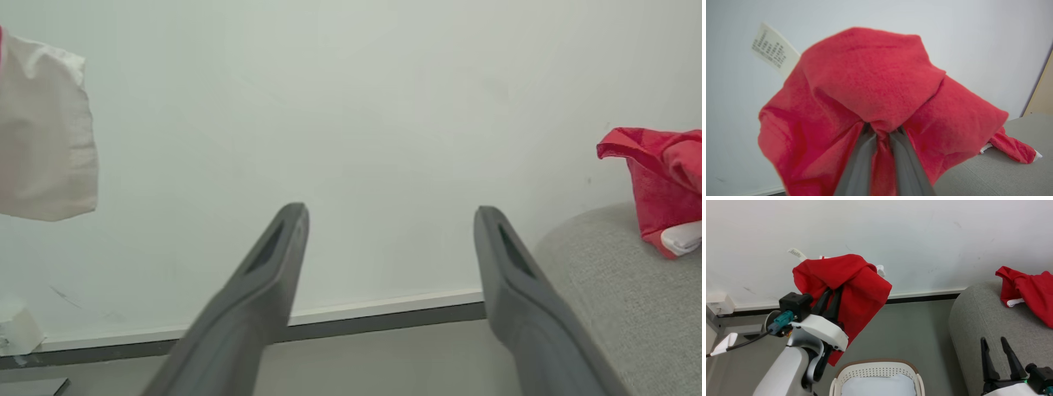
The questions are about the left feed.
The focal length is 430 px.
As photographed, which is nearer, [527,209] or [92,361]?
[527,209]

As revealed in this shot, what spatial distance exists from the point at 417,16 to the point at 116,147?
544 mm

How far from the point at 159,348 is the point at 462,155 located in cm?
74.7

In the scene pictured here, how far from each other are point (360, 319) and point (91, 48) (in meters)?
0.646

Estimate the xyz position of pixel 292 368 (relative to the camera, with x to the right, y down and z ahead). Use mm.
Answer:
(-111, 322, 818)

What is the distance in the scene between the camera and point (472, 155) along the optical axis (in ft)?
2.171

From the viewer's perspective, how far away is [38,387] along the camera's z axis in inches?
32.80

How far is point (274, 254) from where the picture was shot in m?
0.092

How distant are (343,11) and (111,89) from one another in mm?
395

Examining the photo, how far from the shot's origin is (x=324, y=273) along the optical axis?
2.637 ft

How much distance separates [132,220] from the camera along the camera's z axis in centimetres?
81.2

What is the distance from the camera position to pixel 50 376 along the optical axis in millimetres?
966

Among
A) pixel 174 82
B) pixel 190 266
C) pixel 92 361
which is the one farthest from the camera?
pixel 92 361

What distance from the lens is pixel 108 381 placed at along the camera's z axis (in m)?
0.922

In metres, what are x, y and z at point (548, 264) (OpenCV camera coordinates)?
(0.205, 0.069, 0.420)

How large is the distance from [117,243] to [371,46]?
0.604 metres

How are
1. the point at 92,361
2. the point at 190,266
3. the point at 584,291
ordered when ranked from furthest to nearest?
1. the point at 92,361
2. the point at 190,266
3. the point at 584,291

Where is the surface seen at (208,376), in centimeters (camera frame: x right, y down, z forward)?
(-2.2, 2.8, 6.8)

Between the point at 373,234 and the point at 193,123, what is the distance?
350mm

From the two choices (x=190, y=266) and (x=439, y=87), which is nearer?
(x=439, y=87)

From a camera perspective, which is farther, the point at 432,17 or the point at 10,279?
the point at 10,279

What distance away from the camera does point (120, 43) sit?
670 mm

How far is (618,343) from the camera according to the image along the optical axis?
0.954 ft
